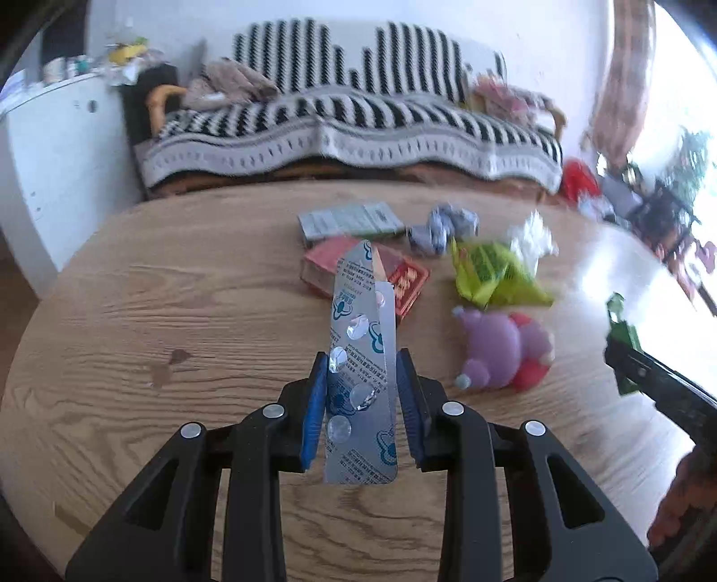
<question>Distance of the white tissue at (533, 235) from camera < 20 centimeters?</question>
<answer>No</answer>
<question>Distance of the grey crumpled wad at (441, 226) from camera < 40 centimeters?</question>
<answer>Yes</answer>
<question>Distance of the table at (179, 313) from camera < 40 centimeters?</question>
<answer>Yes</answer>
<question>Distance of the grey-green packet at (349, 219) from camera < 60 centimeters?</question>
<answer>Yes</answer>
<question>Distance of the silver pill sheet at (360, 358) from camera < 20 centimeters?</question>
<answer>Yes</answer>
